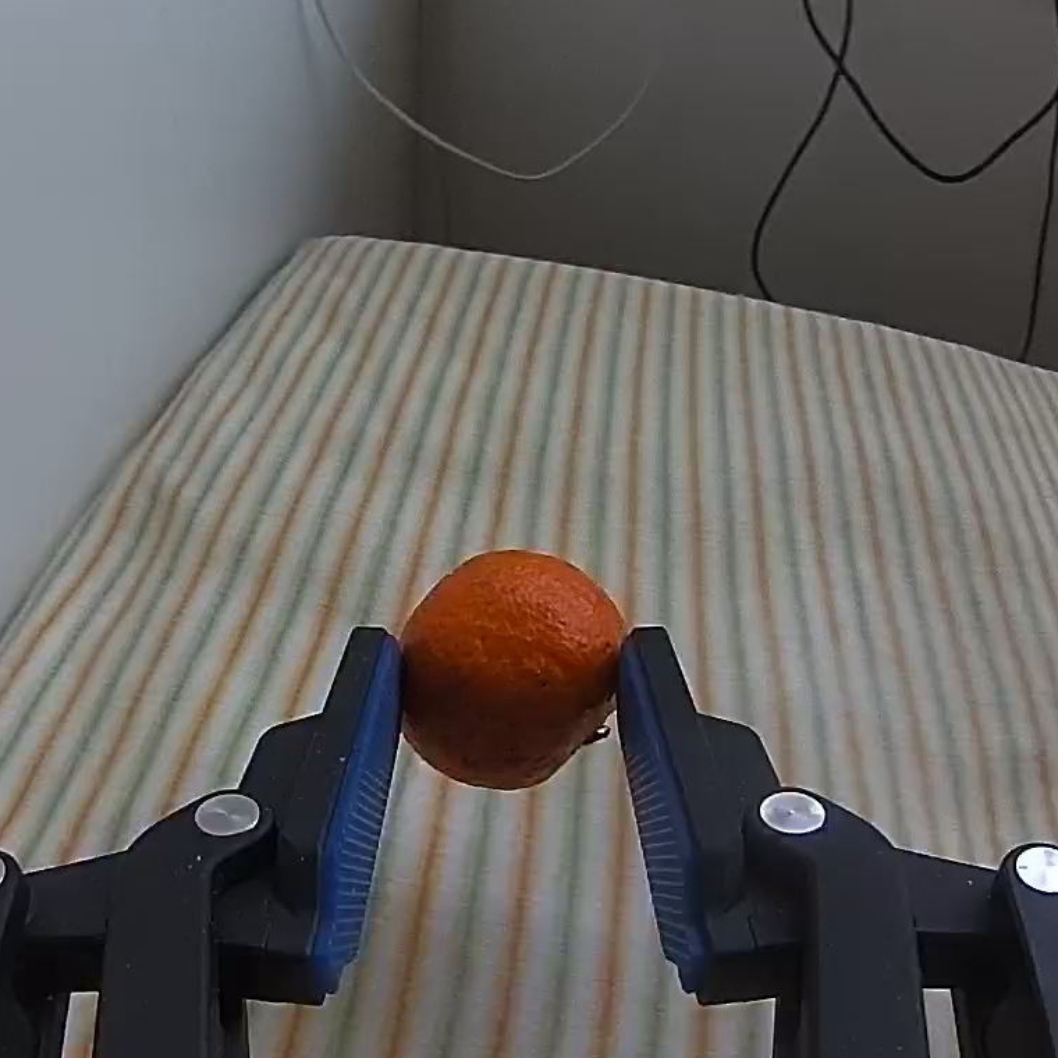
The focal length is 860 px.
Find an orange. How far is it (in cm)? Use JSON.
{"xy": [514, 641], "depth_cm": 11.4}
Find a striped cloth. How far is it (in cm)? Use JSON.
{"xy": [994, 603], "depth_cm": 21.2}
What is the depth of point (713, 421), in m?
0.265
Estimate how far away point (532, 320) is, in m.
0.302
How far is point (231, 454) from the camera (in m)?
0.237
